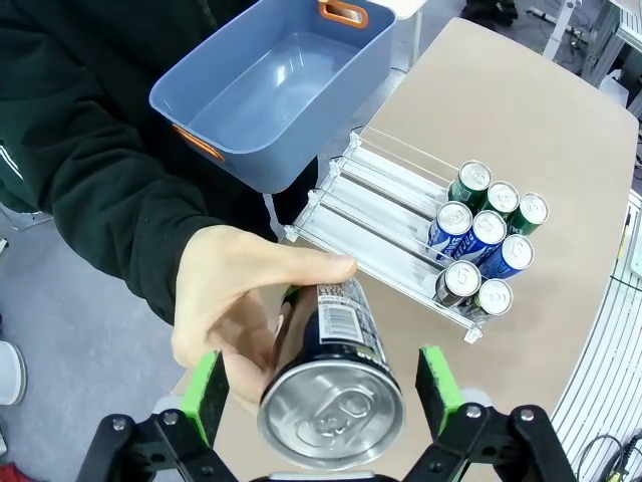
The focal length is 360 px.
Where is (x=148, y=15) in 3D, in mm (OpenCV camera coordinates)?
(-224, -292, 359)

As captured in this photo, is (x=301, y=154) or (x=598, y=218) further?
(x=598, y=218)

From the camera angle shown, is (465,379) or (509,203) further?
(465,379)

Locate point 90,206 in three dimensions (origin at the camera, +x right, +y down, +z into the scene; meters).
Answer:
(-0.223, -0.035, 0.295)

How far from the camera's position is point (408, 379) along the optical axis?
0.56 m

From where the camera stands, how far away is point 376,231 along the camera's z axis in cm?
63.8

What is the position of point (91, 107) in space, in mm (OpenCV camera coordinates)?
(-274, -160, 344)

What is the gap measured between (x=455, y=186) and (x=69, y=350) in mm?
1975

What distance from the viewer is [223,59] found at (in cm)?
42.5

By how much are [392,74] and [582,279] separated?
1664 millimetres

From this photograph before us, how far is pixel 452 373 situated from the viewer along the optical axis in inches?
21.63

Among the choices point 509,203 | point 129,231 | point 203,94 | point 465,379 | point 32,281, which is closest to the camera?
point 129,231

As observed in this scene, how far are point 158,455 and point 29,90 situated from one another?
42.2 cm

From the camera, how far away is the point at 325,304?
0.574 feet

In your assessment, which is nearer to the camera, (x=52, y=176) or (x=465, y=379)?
(x=52, y=176)

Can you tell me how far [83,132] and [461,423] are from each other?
0.44m

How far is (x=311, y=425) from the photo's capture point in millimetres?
138

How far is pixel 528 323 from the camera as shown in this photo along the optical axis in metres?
0.56

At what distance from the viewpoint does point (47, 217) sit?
5.964 feet

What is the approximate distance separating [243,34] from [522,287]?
61.0 centimetres

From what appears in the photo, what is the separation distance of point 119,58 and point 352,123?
5.008ft

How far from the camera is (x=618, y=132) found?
2.149 ft

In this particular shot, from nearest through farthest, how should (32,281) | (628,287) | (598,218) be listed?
(598,218)
(628,287)
(32,281)
